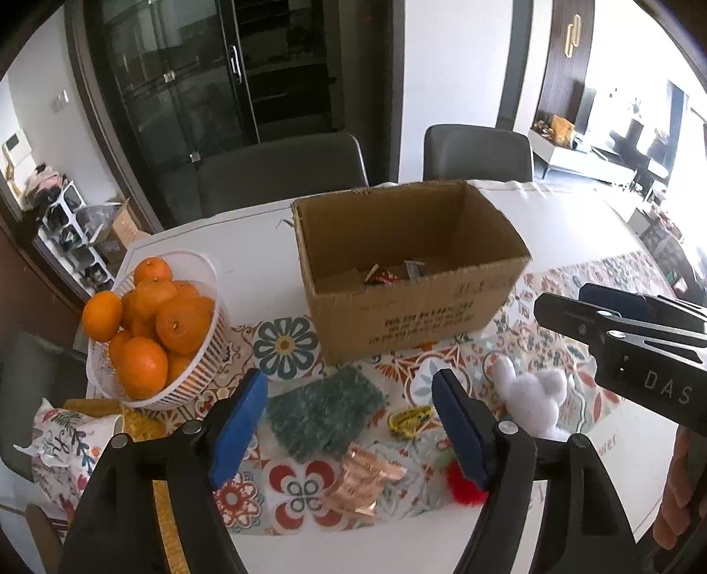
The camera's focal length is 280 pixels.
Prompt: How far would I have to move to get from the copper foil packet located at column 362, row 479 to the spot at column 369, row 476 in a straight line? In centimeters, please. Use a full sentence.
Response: In the real scene, the copper foil packet located at column 362, row 479 and the spot at column 369, row 476 are separated by 0.9 cm, point to point.

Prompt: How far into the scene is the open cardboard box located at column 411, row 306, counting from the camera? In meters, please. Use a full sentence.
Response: The open cardboard box located at column 411, row 306 has a depth from the camera of 0.257 m.

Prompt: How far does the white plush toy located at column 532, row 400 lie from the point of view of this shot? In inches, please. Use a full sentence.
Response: From the lens, the white plush toy located at column 532, row 400 is about 9.9 in away.

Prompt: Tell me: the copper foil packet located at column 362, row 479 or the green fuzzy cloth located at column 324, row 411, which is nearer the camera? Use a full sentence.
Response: Of the copper foil packet located at column 362, row 479 and the green fuzzy cloth located at column 324, row 411, the one in front from the camera's view is the copper foil packet.

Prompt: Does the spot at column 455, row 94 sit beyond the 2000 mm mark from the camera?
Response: No

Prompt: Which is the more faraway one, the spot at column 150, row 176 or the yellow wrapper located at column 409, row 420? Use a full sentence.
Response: From the camera's viewpoint, the farther of the spot at column 150, row 176 and the yellow wrapper located at column 409, row 420 is the spot at column 150, row 176.

